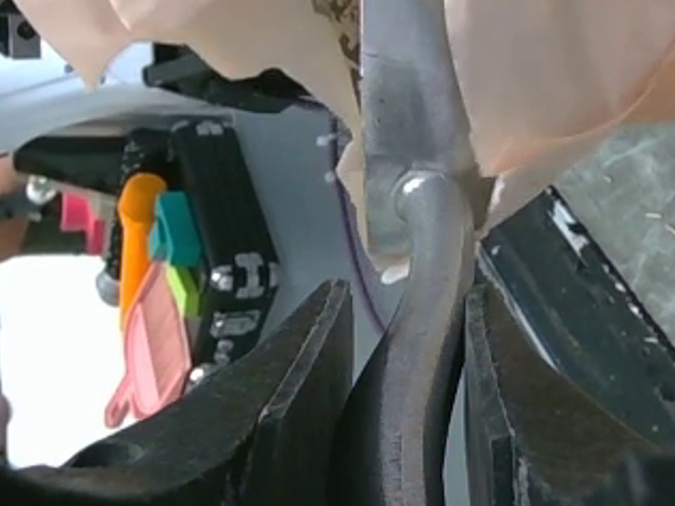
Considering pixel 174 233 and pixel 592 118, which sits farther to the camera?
pixel 174 233

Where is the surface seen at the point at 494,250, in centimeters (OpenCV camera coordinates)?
(8.6, -0.1, 45.4)

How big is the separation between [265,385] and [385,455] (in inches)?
0.99

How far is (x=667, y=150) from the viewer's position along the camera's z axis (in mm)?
336

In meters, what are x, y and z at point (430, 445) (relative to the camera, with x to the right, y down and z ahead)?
(0.013, 0.026, 0.115)

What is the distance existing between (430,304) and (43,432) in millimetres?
2537

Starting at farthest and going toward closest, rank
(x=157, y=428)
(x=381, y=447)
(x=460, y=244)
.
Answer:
1. (x=460, y=244)
2. (x=381, y=447)
3. (x=157, y=428)

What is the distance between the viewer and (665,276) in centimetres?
34.2

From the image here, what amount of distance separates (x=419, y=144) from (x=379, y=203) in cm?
1.3

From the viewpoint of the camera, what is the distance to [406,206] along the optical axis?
15.2cm

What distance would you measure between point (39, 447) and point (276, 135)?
199.7 cm

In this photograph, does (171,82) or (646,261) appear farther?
(171,82)

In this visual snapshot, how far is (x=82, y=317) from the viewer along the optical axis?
226.9cm

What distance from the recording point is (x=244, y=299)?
751 mm

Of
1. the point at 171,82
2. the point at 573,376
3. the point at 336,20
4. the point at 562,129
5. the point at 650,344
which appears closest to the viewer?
the point at 562,129

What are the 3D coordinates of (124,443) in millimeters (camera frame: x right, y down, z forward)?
(-19, 17, 81)

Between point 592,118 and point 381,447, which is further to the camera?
point 592,118

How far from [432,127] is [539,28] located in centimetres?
3.2

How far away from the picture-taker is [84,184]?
0.917 metres

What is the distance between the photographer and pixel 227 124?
2.821ft

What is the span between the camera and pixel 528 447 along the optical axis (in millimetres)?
75

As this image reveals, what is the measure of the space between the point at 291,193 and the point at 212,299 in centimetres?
11.5

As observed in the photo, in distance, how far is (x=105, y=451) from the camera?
0.254 feet
